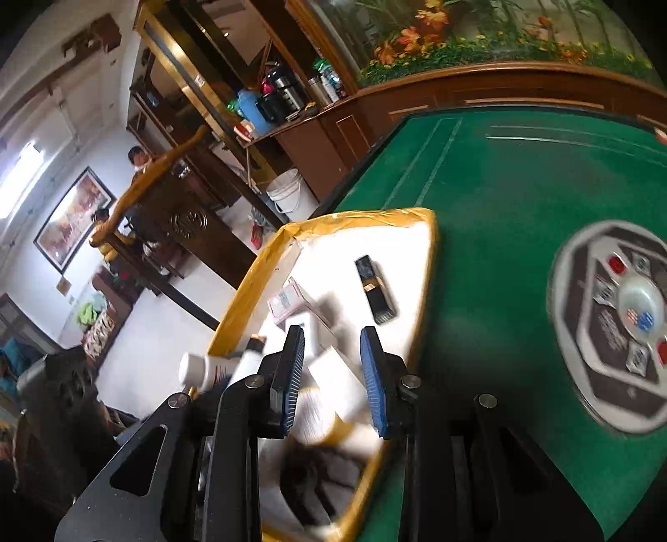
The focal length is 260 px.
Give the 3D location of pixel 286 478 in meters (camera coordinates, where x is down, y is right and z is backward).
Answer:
(0.138, -0.029, -0.130)

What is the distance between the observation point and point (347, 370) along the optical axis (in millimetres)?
146

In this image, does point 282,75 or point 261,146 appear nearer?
point 282,75

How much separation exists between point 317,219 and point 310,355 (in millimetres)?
158

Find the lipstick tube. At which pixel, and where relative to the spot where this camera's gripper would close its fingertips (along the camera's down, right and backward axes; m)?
(375, 292), offset (-0.020, 0.037, -0.081)

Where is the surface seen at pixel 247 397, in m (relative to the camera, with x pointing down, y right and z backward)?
(0.039, -0.025, -0.070)

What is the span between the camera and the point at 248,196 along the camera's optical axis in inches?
27.75

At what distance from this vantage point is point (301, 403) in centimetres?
15.7

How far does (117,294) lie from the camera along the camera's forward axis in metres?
3.067

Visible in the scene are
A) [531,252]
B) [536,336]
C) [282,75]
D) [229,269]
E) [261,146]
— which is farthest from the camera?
[261,146]

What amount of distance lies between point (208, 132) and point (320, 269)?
0.630 meters

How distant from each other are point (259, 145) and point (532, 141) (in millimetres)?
1876

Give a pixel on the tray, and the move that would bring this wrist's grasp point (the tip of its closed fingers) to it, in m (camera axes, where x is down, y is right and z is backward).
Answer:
(250, 292), offset (-0.015, -0.086, -0.140)

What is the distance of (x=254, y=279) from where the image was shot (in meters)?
0.274

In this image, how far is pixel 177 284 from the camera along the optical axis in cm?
270.9

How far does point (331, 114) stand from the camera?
1176mm

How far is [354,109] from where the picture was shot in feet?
3.770

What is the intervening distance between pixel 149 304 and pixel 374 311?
373.4cm

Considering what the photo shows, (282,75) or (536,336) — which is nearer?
(536,336)
